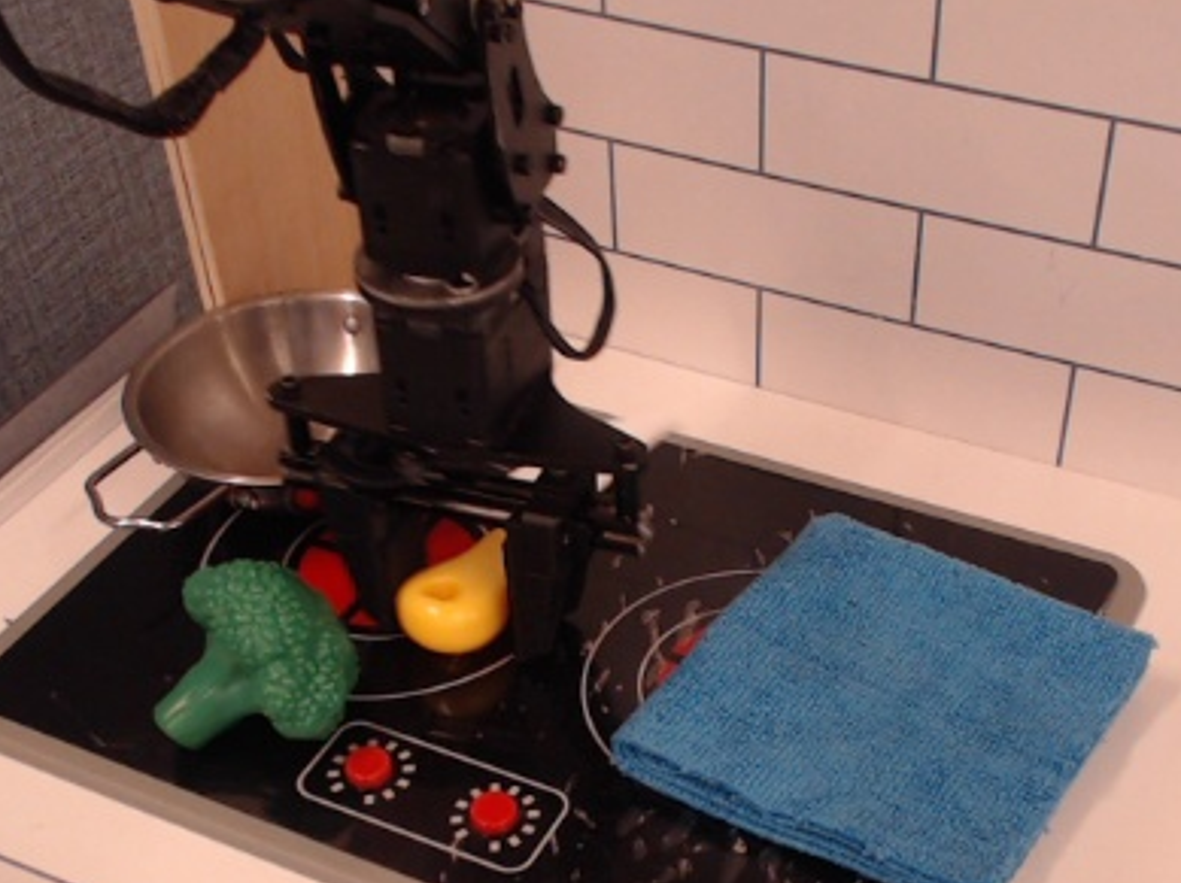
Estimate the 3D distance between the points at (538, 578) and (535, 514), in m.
0.019
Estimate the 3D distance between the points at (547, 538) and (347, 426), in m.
0.059
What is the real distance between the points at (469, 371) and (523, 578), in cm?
5.8
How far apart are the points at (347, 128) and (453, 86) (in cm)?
2.8
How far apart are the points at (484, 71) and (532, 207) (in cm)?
4.4
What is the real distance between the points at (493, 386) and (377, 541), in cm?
6.3
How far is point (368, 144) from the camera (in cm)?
41.2
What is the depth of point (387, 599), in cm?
50.5
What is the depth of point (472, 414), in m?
0.453
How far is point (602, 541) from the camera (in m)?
0.474
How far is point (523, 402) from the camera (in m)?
0.475
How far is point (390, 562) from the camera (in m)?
0.502
